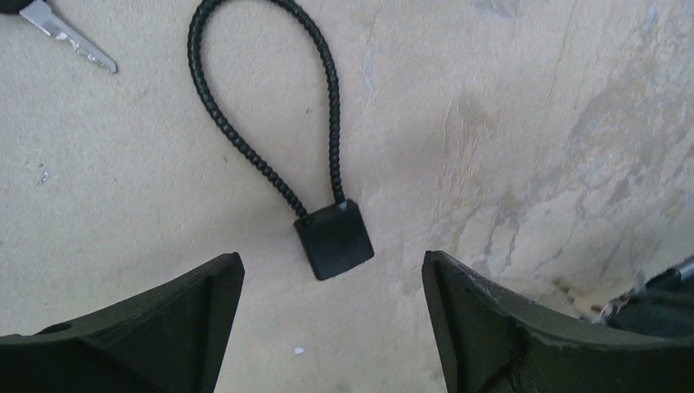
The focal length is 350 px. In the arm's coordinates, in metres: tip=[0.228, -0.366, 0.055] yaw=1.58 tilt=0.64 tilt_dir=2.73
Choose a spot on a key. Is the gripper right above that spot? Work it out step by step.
Key: at (56, 32)
Where the gripper would land: (320, 237)
Error right in the image ≈ -0.098 m
Error up in the image ≈ 0.089 m
Image right, in the arm's axes = (cos(yaw), sin(yaw)) = (cos(1.58), sin(1.58)) = (-0.009, 1.000)
Image up, in the arm's axes = (-sin(yaw), cos(yaw)) = (-1.000, -0.009)
Move = error right × image right + error up × image up = -0.098 × (-0.009, 1.000) + 0.089 × (-1.000, -0.009) = (-0.088, -0.099) m
Goal = tip + move = (0.228, -0.366) + (-0.088, -0.099) = (0.140, -0.465) m
Length of the move = √((-0.088)² + (-0.099)²) = 0.132 m
Lined up (within 0.02 m)? 0.132 ≥ 0.02, so no
